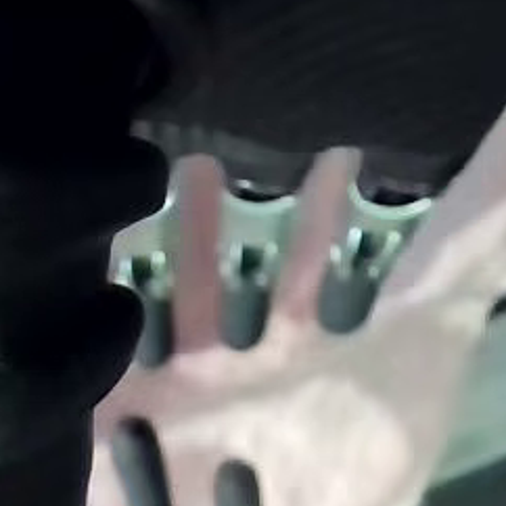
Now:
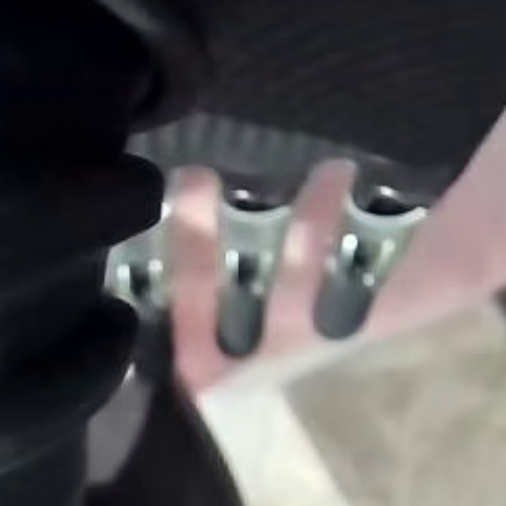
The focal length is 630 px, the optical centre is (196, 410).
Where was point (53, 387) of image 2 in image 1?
on the gripper
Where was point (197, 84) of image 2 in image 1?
on the gripper
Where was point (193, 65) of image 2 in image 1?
on the gripper
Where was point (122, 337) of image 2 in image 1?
on the gripper
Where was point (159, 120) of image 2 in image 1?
on the gripper
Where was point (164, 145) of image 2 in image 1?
on the gripper
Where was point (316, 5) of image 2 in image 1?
on the gripper
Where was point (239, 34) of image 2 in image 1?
on the gripper
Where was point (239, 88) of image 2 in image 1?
on the gripper
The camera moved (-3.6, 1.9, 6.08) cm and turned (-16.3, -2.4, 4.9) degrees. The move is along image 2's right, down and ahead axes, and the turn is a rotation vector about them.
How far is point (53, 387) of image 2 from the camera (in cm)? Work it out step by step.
Match in image 1: it moves with the camera, so can't triangulate
Depth ≈ 6.1 cm
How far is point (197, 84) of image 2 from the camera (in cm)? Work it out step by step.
Match in image 1: it moves with the camera, so can't triangulate
Depth ≈ 6.5 cm
